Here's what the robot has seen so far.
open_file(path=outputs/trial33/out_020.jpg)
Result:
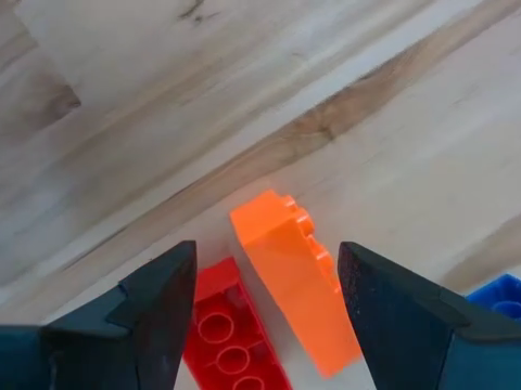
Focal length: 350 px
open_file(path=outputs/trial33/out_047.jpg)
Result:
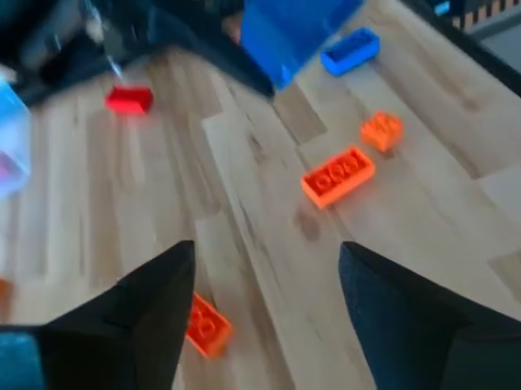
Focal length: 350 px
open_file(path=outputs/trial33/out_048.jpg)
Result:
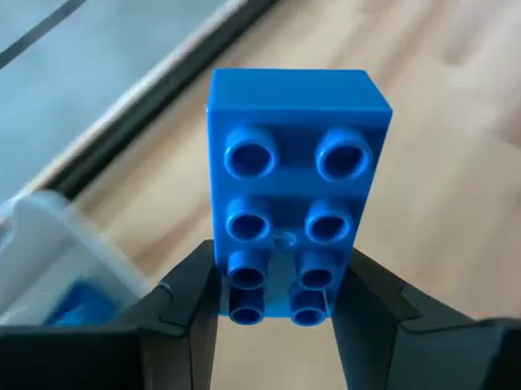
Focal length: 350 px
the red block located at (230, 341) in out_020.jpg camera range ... 130 mm.
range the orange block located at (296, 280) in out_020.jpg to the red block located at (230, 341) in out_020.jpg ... 36 mm.
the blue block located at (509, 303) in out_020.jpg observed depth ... 163 mm.
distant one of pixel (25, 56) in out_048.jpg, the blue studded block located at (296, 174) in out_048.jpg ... Pixel (25, 56) in out_048.jpg.
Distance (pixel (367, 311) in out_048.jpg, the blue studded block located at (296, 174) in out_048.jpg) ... 33 mm.
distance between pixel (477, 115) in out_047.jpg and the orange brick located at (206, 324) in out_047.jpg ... 339 mm.
